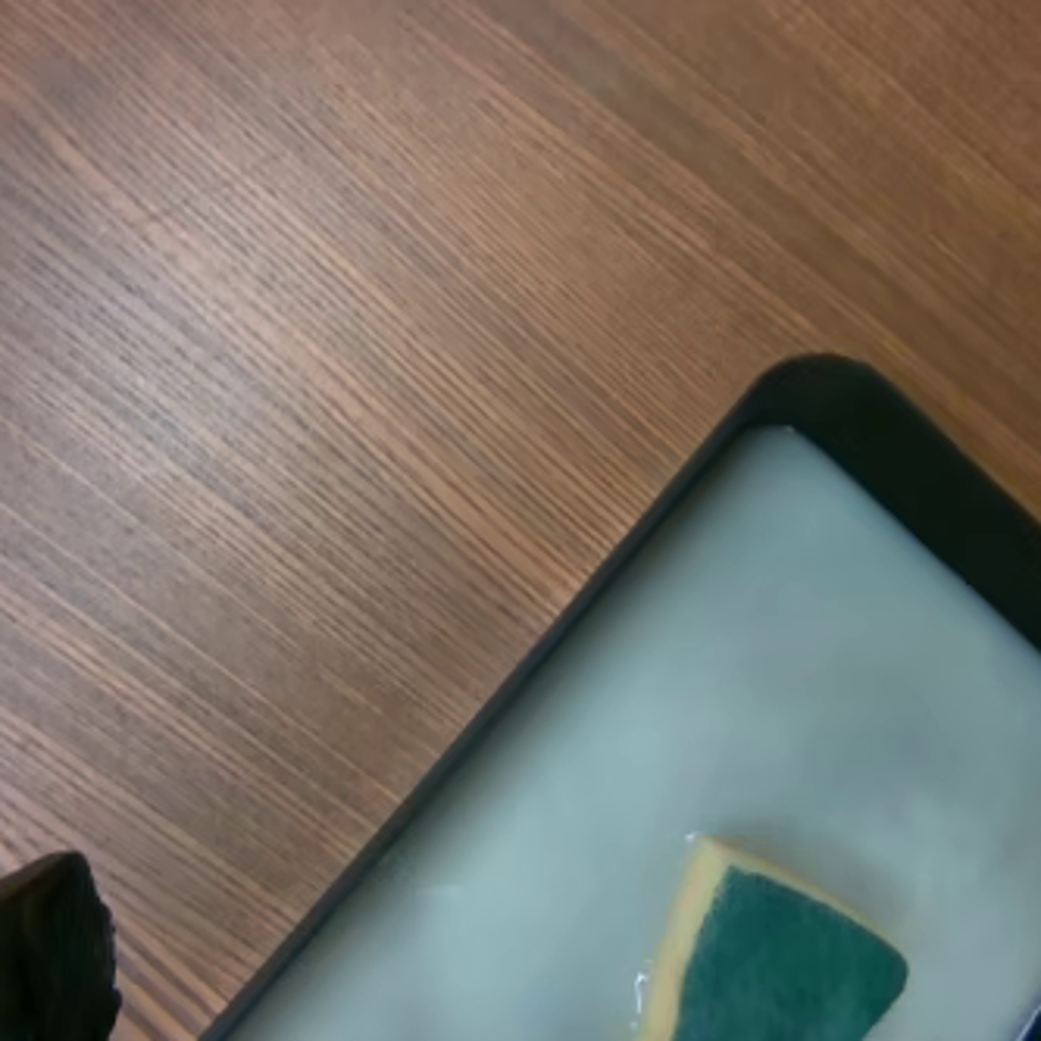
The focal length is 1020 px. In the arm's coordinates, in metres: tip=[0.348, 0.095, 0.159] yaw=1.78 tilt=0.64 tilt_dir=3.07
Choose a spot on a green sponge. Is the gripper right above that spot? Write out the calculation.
Green sponge: pixel (779, 980)
Going straight down, the gripper lands at: (477, 778)
Gap right in the picture ≈ 0.071 m
Gap up in the picture ≈ -0.045 m
Picture right, in the arm's axes = (cos(yaw), sin(yaw)) = (cos(1.78), sin(1.78)) = (-0.208, 0.978)
Picture up, in the arm's axes = (-sin(yaw), cos(yaw)) = (-0.978, -0.208)
Move = gap right * picture right + gap up * picture up = 0.071 * (-0.208, 0.978) + (-0.045) * (-0.978, -0.208) = (0.029, 0.079) m
New position = tip + move = (0.348, 0.095) + (0.029, 0.079) = (0.377, 0.174) m
Distance to move = sqrt(0.029^2 + 0.079^2) = 0.084 m
Lined up (within 0.02 m)? 0.084 >= 0.02, so no
